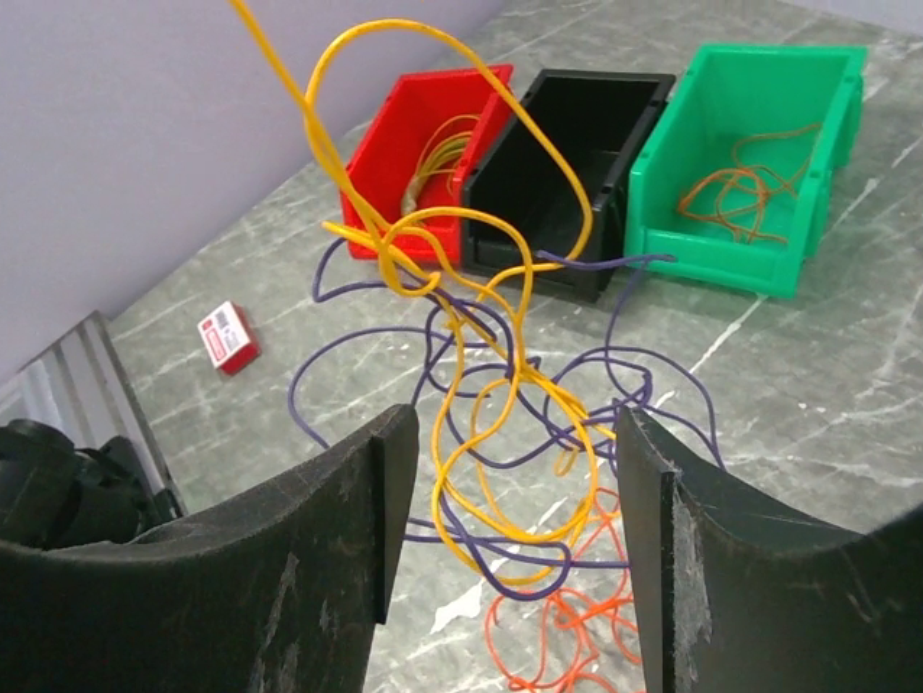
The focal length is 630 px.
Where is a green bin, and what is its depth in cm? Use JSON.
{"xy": [754, 159], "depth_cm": 50.4}
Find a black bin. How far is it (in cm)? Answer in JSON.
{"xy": [573, 138], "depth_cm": 56.2}
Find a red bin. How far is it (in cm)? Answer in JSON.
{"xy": [421, 145], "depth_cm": 61.3}
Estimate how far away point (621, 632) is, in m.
0.350
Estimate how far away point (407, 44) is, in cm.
72.7
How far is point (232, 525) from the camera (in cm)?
7.7
